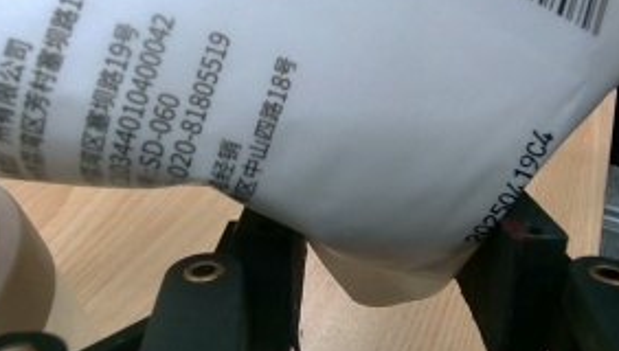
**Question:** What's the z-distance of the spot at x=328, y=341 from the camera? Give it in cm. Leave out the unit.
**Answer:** 17.6

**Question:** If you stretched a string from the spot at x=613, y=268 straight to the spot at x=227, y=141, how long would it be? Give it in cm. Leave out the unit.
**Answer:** 6.2

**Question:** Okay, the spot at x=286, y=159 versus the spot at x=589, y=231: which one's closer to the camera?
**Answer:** spot at x=286, y=159

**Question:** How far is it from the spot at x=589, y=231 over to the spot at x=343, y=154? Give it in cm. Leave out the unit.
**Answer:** 18.3

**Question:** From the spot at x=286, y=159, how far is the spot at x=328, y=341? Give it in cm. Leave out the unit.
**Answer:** 12.2

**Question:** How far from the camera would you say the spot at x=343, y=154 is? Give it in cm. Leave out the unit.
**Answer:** 7.1

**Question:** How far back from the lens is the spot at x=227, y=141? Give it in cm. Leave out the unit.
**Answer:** 7.0

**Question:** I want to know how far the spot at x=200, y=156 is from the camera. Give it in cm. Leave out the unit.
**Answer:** 7.1

